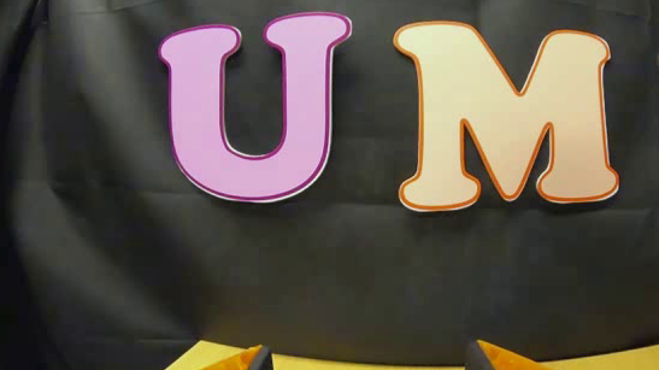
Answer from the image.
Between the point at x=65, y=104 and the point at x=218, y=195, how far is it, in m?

About 0.404 metres.

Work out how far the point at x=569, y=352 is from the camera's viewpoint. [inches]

About 19.7 inches.

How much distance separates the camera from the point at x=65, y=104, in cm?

About 61.0 centimetres.

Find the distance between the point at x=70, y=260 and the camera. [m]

About 0.623 metres.

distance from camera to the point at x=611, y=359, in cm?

About 45.6 centimetres.

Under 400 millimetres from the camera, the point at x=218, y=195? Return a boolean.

False

